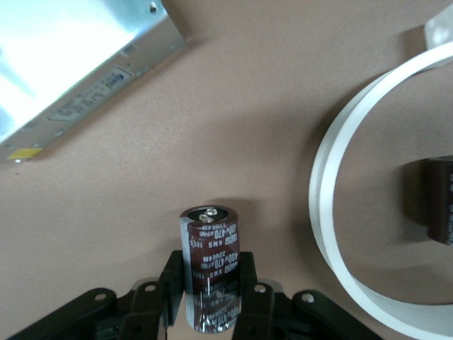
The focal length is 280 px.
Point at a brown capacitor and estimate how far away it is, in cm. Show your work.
Position in the image: (210, 244)
Endpoints: (184, 271), (238, 267)
Size in pixels = sqrt((238 - 184)**2 + (271 - 267)**2) = 54 px
Physical size ~ 2.7 cm
Depth = focal length * physical size / size in pixels = 280 * 2.7 / 54 = 14.0 cm
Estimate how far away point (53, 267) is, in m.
0.186
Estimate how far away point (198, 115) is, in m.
0.168
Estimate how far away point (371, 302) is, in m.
0.152
